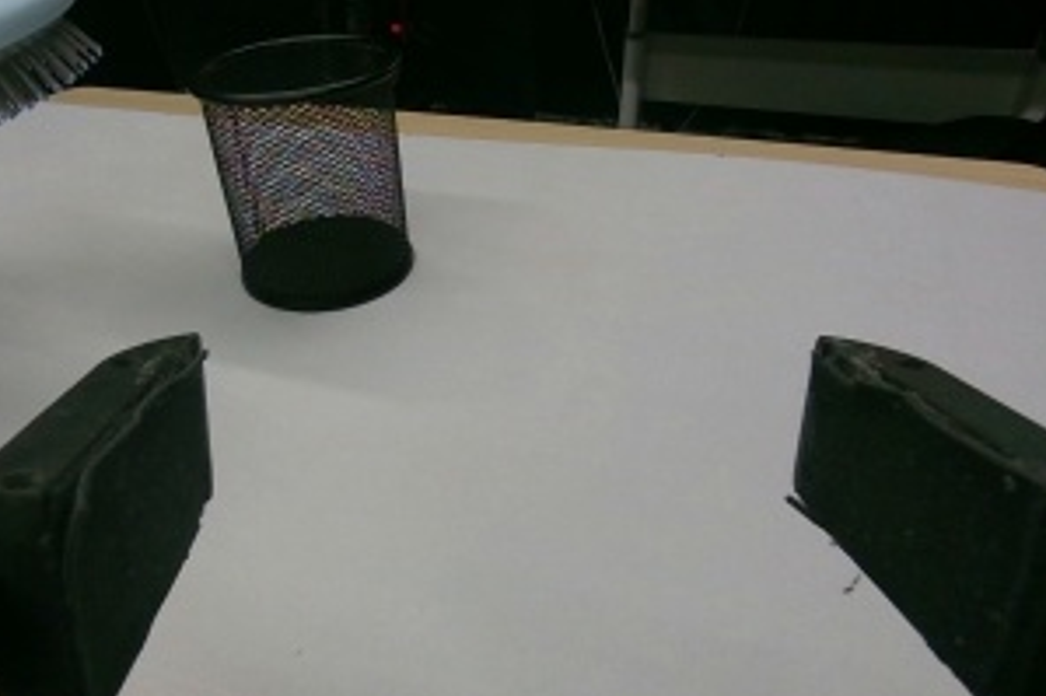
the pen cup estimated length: 0.12 m
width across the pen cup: 0.07 m
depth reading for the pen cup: 0.30 m
